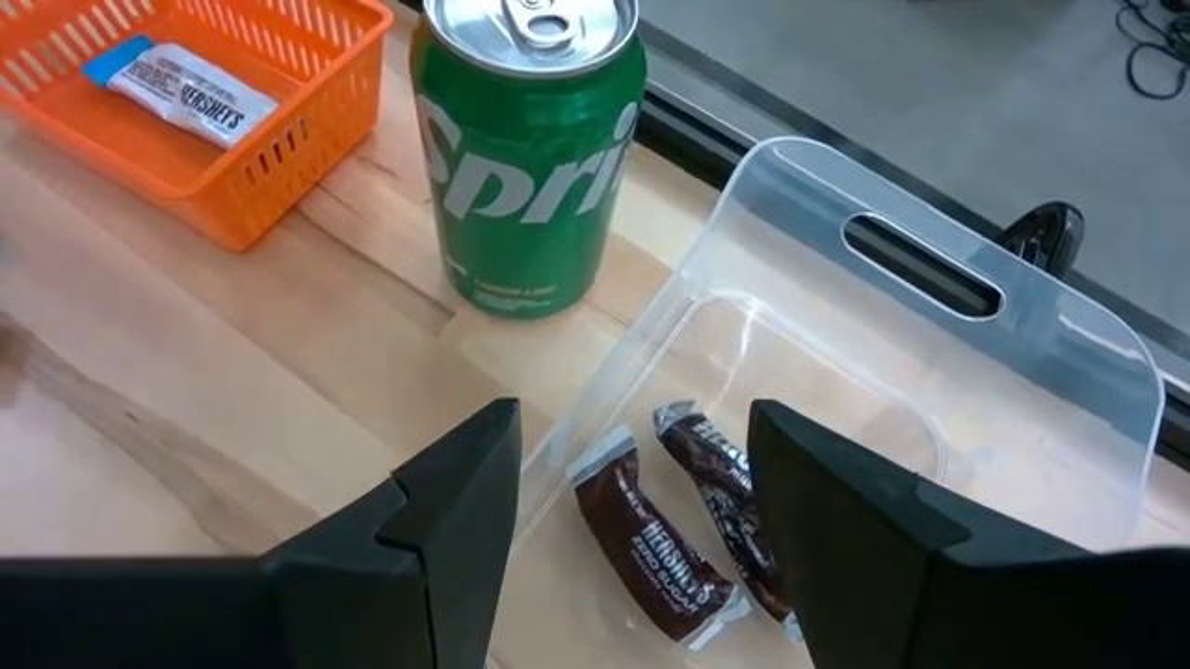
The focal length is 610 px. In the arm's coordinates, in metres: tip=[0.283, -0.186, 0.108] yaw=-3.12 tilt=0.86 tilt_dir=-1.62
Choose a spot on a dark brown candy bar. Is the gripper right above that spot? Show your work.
Dark brown candy bar: at (688, 597)
Spot straight below the gripper: (603, 533)
Error right in the picture ~ 0.026 m
Error up in the picture ~ -0.019 m
Picture right, in the arm's axes = (cos(yaw), sin(yaw)) = (cos(-3.12), sin(-3.12)) = (-1.000, -0.022)
Picture up, in the arm's axes = (-sin(yaw), cos(yaw)) = (0.022, -1.000)
Move = error right * picture right + error up * picture up = 0.026 * (-1.000, -0.022) + (-0.019) * (0.022, -1.000) = (-0.026, 0.018) m
New position = tip + move = (0.283, -0.186) + (-0.026, 0.018) = (0.257, -0.168) m
Length of the move = sqrt((-0.026)**2 + 0.018**2) = 0.032 m
Lined up (within 0.02 m)? 0.032 >= 0.02, so no
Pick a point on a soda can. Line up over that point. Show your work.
Soda can: at (527, 65)
Spot straight below the gripper: (603, 533)
Error right in the picture ~ -0.027 m
Error up in the picture ~ 0.087 m
Picture right, in the arm's axes = (cos(yaw), sin(yaw)) = (cos(-3.12), sin(-3.12)) = (-1.000, -0.022)
Picture up, in the arm's axes = (-sin(yaw), cos(yaw)) = (0.022, -1.000)
Move = error right * picture right + error up * picture up = -0.027 * (-1.000, -0.022) + 0.087 * (0.022, -1.000) = (0.029, -0.086) m
New position = tip + move = (0.283, -0.186) + (0.029, -0.086) = (0.312, -0.272) m
Length of the move = sqrt(0.029**2 + (-0.086)**2) = 0.091 m
Lined up to begin with (within 0.02 m)? 0.091 >= 0.02, so no
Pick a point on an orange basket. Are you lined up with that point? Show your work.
Orange basket: at (300, 47)
Spot straight below the gripper: (603, 533)
Error right in the picture ~ -0.137 m
Error up in the picture ~ 0.206 m
Picture right, in the arm's axes = (cos(yaw), sin(yaw)) = (cos(-3.12), sin(-3.12)) = (-1.000, -0.022)
Picture up, in the arm's axes = (-sin(yaw), cos(yaw)) = (0.022, -1.000)
Move = error right * picture right + error up * picture up = -0.137 * (-1.000, -0.022) + 0.206 * (0.022, -1.000) = (0.142, -0.203) m
New position = tip + move = (0.283, -0.186) + (0.142, -0.203) = (0.425, -0.389) m
Length of the move = sqrt(0.142**2 + (-0.203)**2) = 0.248 m
Lined up (within 0.02 m)? 0.248 >= 0.02, so no
